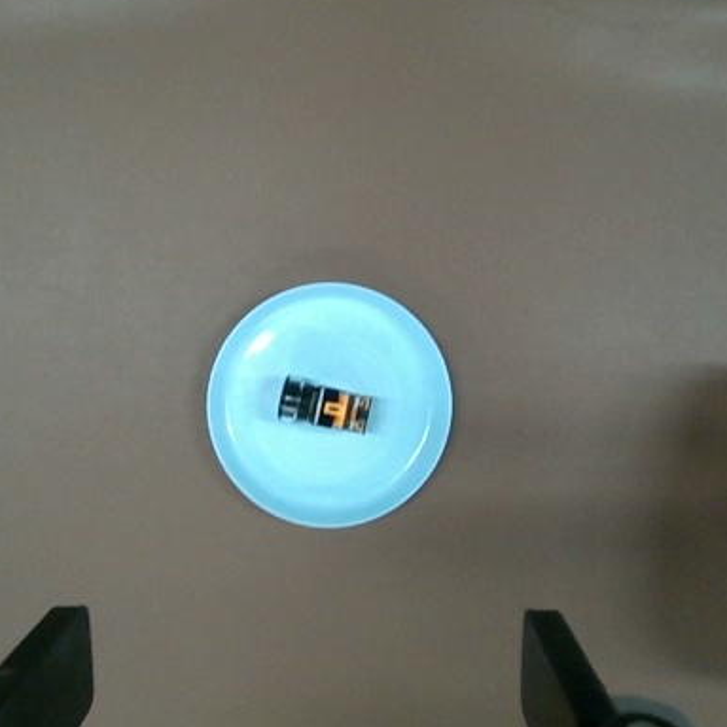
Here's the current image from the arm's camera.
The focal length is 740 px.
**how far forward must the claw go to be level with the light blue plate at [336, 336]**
414 millimeters

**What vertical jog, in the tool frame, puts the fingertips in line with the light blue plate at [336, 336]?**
55 millimeters up

